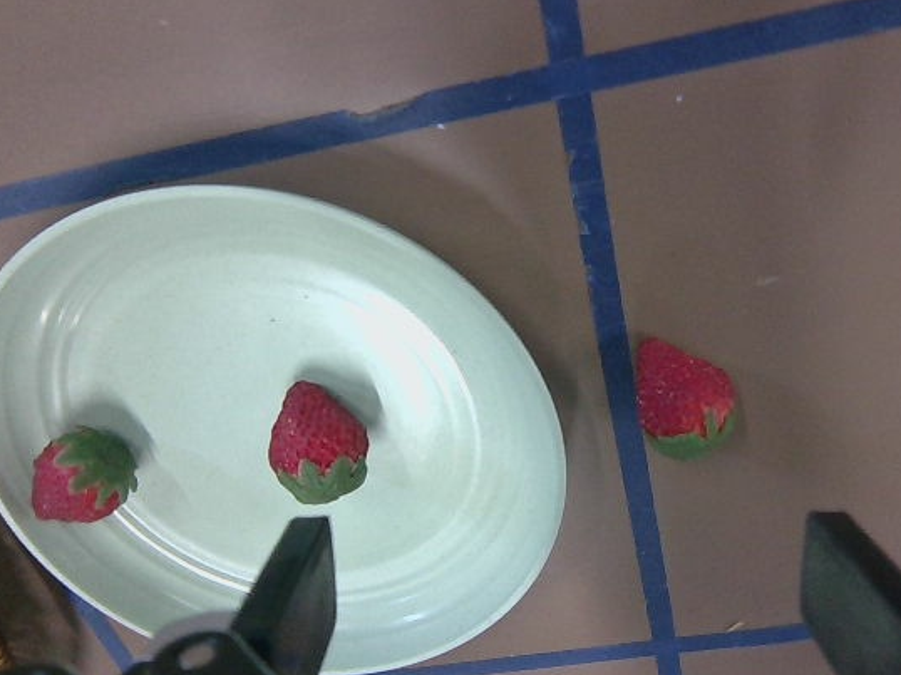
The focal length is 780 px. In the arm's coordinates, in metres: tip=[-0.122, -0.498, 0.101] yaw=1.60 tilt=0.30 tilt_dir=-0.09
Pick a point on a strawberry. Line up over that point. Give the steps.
Strawberry: at (317, 454)
Going straight down, the gripper lands at: (565, 304)
Offset right in the image ≈ -0.076 m
Offset up in the image ≈ -0.036 m
Image right, in the arm's axes = (cos(yaw), sin(yaw)) = (cos(1.60), sin(1.60)) = (-0.029, 1.000)
Image up, in the arm's axes = (-sin(yaw), cos(yaw)) = (-1.000, -0.029)
Move = offset right × image right + offset up × image up = -0.076 × (-0.029, 1.000) + (-0.036) × (-1.000, -0.029) = (0.038, -0.075) m
Goal = tip + move = (-0.122, -0.498) + (0.038, -0.075) = (-0.084, -0.573) m
Length of the move = √(0.038² + (-0.075)²) = 0.084 m
Lined up before moving (within 0.02 m)? 0.084 ≥ 0.02, so no
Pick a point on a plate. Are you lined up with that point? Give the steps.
Plate: at (159, 317)
Going straight down, the gripper lands at: (565, 304)
Offset right in the image ≈ -0.129 m
Offset up in the image ≈ -0.001 m
Image right, in the arm's axes = (cos(yaw), sin(yaw)) = (cos(1.60), sin(1.60)) = (-0.029, 1.000)
Image up, in the arm's axes = (-sin(yaw), cos(yaw)) = (-1.000, -0.029)
Move = offset right × image right + offset up × image up = -0.129 × (-0.029, 1.000) + (-0.001) × (-1.000, -0.029) = (0.005, -0.129) m
Goal = tip + move = (-0.122, -0.498) + (0.005, -0.129) = (-0.117, -0.627) m
Length of the move = √(0.005² + (-0.129)²) = 0.129 m
Lined up (within 0.02 m)? 0.129 ≥ 0.02, so no
